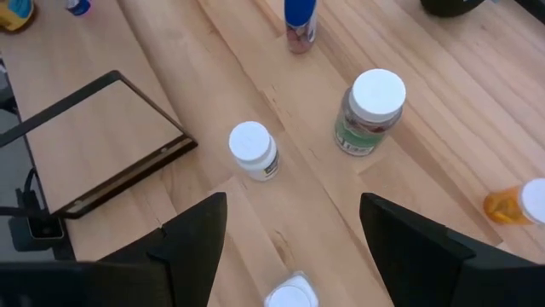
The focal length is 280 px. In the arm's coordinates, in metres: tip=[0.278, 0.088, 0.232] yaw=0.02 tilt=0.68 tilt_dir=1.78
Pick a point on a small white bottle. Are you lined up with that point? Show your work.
Small white bottle: at (252, 144)
Spot straight below the gripper: (309, 231)
Error right in the image ≈ -0.052 m
Error up in the image ≈ 0.083 m
Image right, in the arm's axes = (cos(yaw), sin(yaw)) = (cos(0.02), sin(0.02)) = (1.000, 0.020)
Image up, in the arm's axes = (-sin(yaw), cos(yaw)) = (-0.020, 1.000)
Move = error right × image right + error up × image up = -0.052 × (1.000, 0.020) + 0.083 × (-0.020, 1.000) = (-0.054, 0.082) m
Target = tip + move = (0.278, 0.088) + (-0.054, 0.082) = (0.224, 0.170) m
Distance to move = √((-0.054)² + 0.082²) = 0.098 m
Lined up (within 0.02 m)? 0.098 ≥ 0.02, so no
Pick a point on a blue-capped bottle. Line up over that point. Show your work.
Blue-capped bottle: at (295, 14)
Spot straight below the gripper: (309, 231)
Error right in the image ≈ -0.005 m
Error up in the image ≈ 0.260 m
Image right, in the arm's axes = (cos(yaw), sin(yaw)) = (cos(0.02), sin(0.02)) = (1.000, 0.020)
Image up, in the arm's axes = (-sin(yaw), cos(yaw)) = (-0.020, 1.000)
Move = error right × image right + error up × image up = -0.005 × (1.000, 0.020) + 0.260 × (-0.020, 1.000) = (-0.010, 0.260) m
Target = tip + move = (0.278, 0.088) + (-0.010, 0.260) = (0.268, 0.348) m
Distance to move = √((-0.010)² + 0.260²) = 0.260 m
Lined up already (within 0.02 m)? 0.260 ≥ 0.02, so no
